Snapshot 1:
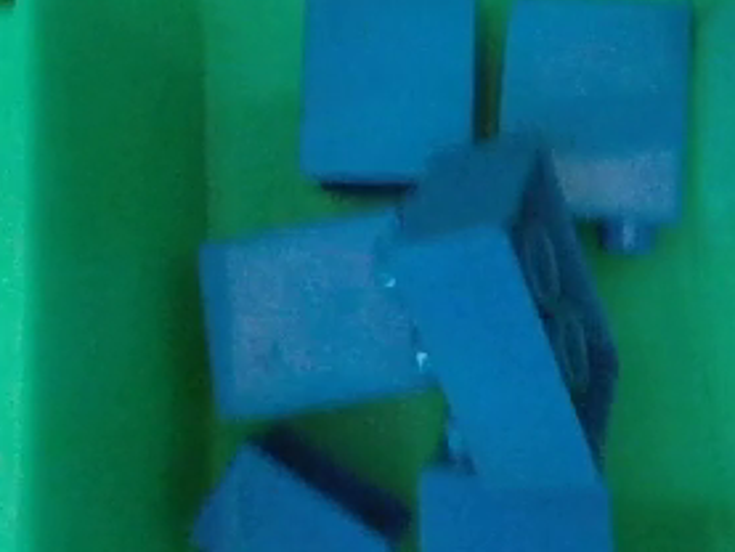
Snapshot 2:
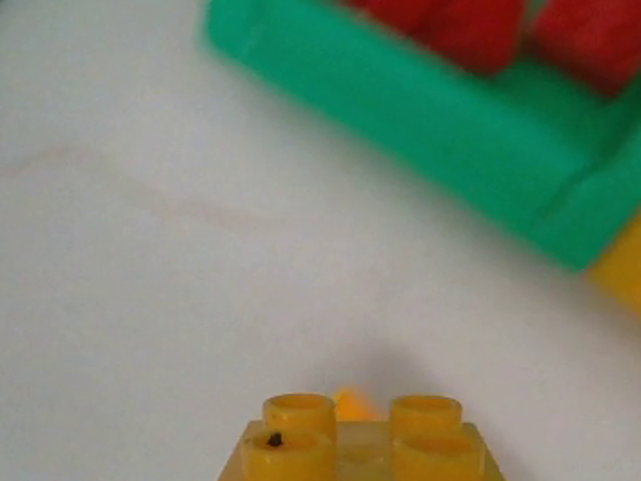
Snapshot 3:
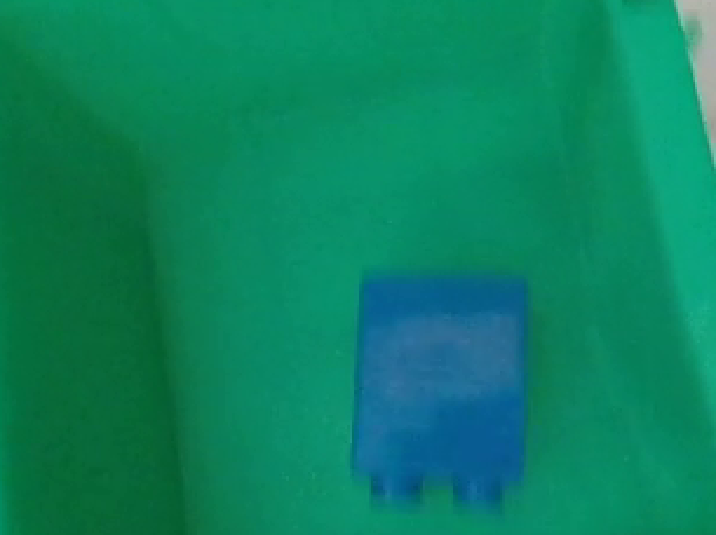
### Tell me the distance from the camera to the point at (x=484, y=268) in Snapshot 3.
0.204 m

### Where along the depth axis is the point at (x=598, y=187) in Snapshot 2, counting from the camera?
0.163 m

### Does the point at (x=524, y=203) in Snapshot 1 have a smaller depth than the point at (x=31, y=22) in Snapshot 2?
yes

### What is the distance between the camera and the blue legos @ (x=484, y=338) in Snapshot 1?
0.156 m

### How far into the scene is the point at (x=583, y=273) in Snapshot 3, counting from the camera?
0.199 m

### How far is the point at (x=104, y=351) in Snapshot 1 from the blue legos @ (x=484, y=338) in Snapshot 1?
0.060 m

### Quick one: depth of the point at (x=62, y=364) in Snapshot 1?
0.154 m

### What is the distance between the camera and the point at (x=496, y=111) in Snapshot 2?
0.173 m

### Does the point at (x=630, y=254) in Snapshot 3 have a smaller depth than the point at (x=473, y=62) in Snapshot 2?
yes

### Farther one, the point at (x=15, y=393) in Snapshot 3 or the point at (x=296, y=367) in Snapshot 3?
the point at (x=296, y=367) in Snapshot 3

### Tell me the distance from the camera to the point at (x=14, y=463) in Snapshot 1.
0.146 m

